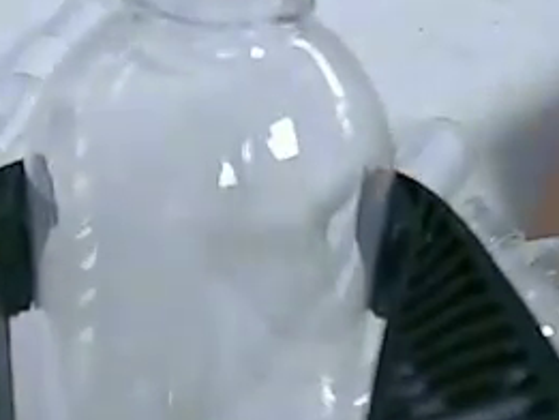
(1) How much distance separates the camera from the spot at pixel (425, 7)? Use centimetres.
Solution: About 32.3 centimetres.
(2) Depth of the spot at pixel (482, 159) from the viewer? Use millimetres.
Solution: About 278 millimetres.
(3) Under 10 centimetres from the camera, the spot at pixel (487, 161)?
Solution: No.
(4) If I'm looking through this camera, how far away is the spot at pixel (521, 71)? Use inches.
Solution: About 12.0 inches.
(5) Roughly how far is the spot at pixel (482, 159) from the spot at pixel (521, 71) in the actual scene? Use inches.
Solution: About 1.7 inches.
